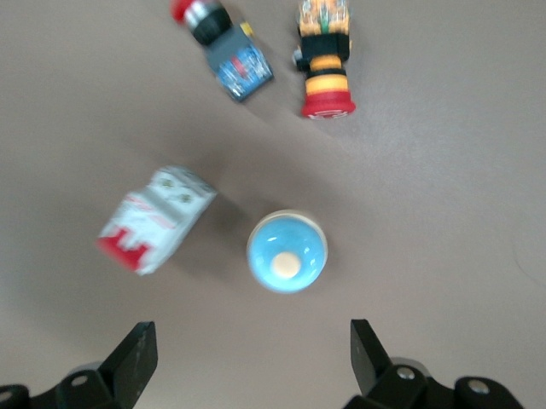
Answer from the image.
**Is the arm lined up on the bell at pixel (287,252), give or take 1.8 inches? Yes or no?**
yes

**how far ahead of the gripper tips is the bell at pixel (287,252) along its axis
Report lengths in inches.**
~3.0 inches

